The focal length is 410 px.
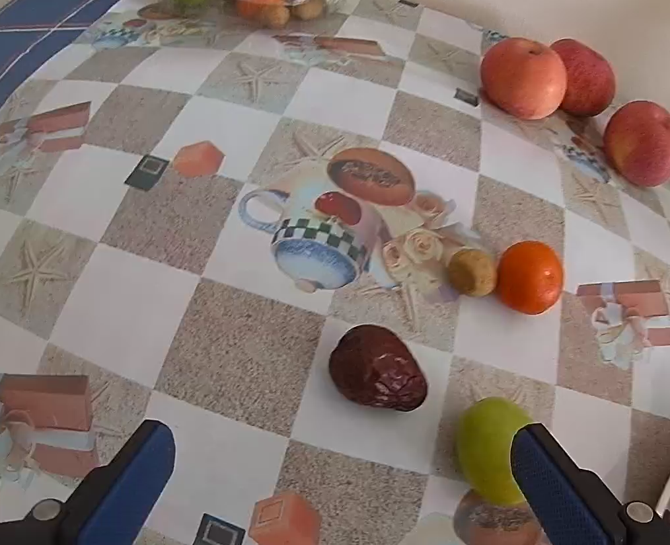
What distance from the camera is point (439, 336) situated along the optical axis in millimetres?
196

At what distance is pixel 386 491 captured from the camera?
0.16 m

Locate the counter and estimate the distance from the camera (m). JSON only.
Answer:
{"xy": [226, 329], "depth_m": 0.183}

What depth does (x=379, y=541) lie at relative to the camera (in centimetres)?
14.7

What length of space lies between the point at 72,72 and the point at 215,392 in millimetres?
289

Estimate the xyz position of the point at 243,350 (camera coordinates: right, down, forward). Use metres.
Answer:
(-0.042, 0.035, 0.179)

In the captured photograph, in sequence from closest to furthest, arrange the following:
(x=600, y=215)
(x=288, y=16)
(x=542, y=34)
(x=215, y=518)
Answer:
(x=215, y=518) → (x=600, y=215) → (x=288, y=16) → (x=542, y=34)

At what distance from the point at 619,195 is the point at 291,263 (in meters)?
0.27

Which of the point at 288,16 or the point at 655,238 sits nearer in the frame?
the point at 655,238

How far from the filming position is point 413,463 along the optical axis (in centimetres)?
16.5

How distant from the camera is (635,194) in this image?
0.28 m

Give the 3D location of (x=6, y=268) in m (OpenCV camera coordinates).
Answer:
(-0.188, -0.007, 0.177)

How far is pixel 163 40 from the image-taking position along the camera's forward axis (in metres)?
0.28

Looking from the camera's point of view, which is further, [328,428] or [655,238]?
[655,238]

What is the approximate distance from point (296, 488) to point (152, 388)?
0.08 meters

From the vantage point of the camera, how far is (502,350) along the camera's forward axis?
19.7cm

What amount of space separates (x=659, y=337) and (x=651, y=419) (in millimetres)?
59

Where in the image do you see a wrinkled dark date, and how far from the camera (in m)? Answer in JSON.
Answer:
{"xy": [376, 376], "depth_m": 0.154}

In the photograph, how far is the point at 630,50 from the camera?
12.29 inches

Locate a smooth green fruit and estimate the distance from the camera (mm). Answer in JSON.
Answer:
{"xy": [491, 456], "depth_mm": 143}
